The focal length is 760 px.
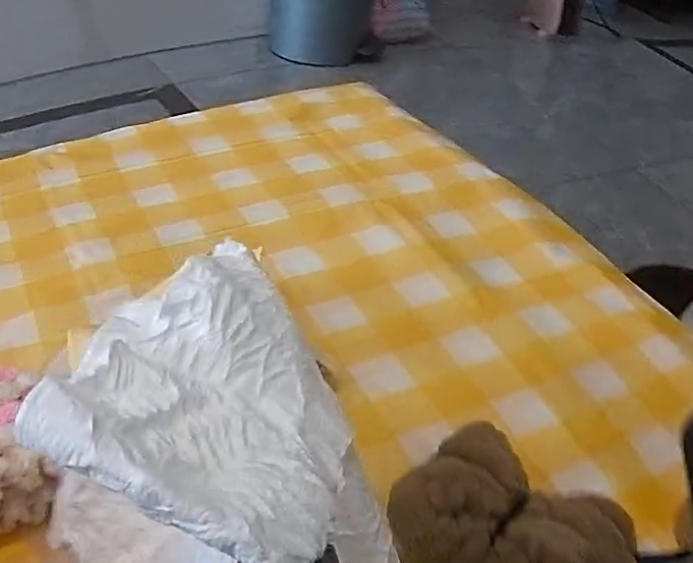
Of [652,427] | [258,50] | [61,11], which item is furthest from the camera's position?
[258,50]

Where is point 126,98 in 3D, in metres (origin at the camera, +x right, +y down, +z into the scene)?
(-0.453, -0.394, 1.528)

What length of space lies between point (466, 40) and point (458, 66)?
0.212 m

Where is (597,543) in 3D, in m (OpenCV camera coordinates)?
(0.105, 0.104, 0.288)

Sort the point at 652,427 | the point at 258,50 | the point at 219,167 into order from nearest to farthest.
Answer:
the point at 652,427, the point at 219,167, the point at 258,50

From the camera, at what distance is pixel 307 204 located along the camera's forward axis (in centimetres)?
54.2

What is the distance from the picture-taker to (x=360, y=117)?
0.663 metres

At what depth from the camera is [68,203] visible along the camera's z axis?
52.0cm

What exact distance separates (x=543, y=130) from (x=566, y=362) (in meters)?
1.270

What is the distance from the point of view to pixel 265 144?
1.992 feet

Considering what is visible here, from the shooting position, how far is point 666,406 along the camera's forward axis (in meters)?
0.427

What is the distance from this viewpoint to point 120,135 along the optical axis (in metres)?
0.603

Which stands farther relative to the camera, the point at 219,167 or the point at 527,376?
the point at 219,167

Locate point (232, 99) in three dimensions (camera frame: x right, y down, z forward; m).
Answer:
(-0.233, -0.386, 1.561)

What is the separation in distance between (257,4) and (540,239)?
56.82 inches

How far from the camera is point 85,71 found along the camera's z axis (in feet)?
5.317

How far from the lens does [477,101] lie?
1687 millimetres

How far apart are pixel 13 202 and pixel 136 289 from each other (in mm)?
149

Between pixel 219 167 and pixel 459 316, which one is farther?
pixel 219 167

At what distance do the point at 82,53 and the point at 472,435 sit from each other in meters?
1.554

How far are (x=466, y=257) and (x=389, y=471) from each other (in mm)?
194

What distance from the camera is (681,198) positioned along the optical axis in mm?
1488
